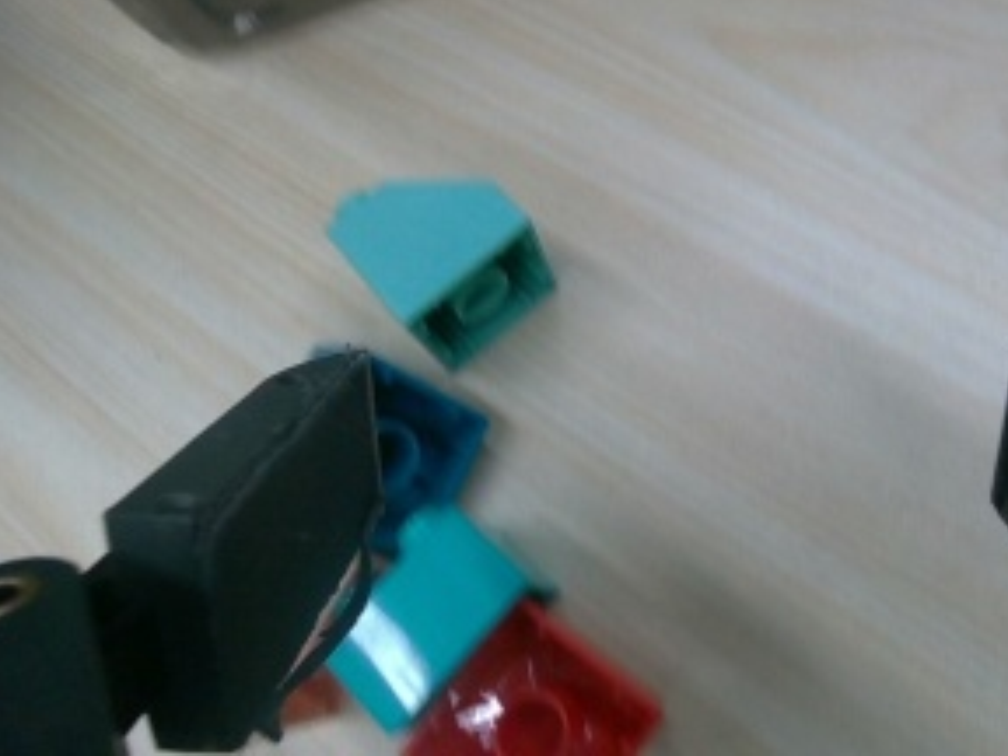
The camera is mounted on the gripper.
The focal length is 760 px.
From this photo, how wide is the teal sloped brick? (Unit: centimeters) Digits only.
4
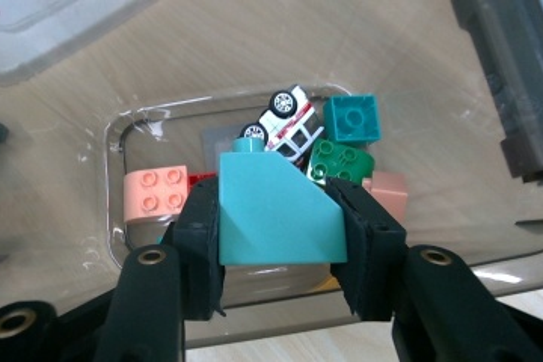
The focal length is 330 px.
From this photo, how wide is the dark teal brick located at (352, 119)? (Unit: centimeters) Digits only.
4
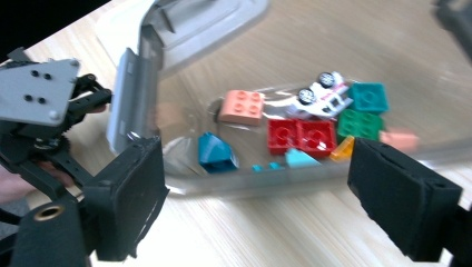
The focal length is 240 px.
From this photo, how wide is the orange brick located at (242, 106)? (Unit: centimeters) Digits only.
5
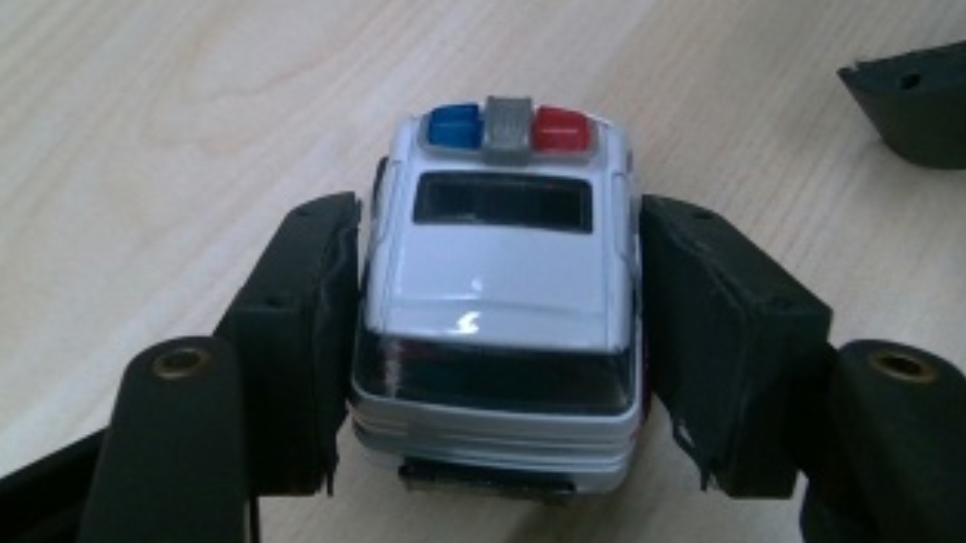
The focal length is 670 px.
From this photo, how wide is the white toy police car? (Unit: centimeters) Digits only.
3
